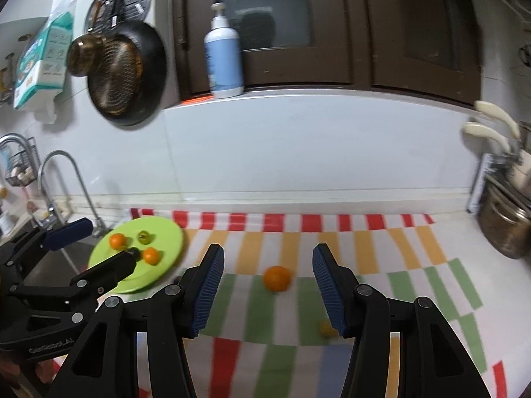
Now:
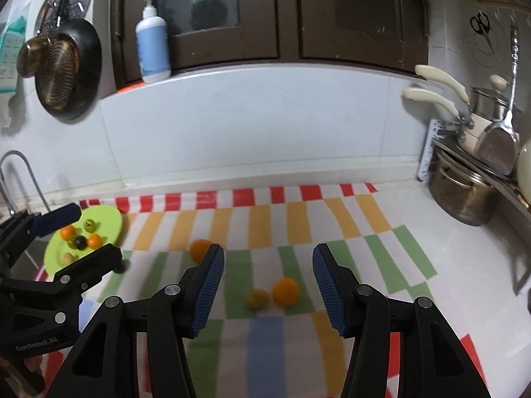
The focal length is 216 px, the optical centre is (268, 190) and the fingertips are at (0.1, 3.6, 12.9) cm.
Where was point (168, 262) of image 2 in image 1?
[236, 286]
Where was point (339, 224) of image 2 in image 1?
[402, 255]
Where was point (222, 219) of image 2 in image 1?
[290, 244]
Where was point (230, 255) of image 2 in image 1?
[302, 283]
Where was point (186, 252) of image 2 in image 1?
[256, 276]
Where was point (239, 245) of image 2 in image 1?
[308, 272]
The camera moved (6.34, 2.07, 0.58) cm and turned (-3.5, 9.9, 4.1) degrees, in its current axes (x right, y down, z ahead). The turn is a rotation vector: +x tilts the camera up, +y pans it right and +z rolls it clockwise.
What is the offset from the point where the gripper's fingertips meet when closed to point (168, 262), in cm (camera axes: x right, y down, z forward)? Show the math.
In image 1: (236, 286)
Lens distortion: too large to triangulate
Depth ~ 29.7 cm
Right of the camera ~ -15.5 cm
Down from the camera ~ 11.2 cm
Offset = (right, down, depth) - fingertips = (-15.5, 11.2, 29.7) - (0.1, 3.6, 12.9) = (-15.6, 7.6, 16.8) cm
Between the fingers? no
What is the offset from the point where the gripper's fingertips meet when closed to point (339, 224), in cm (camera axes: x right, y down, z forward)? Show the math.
In image 1: (402, 255)
Lens distortion: too large to triangulate
Depth ~ 35.6 cm
Right of the camera ~ 12.3 cm
Down from the camera ~ 5.8 cm
Offset = (right, down, depth) - fingertips = (12.3, 5.8, 35.6) - (0.1, 3.6, 12.9) = (12.2, 2.2, 22.7) cm
Between the fingers? no
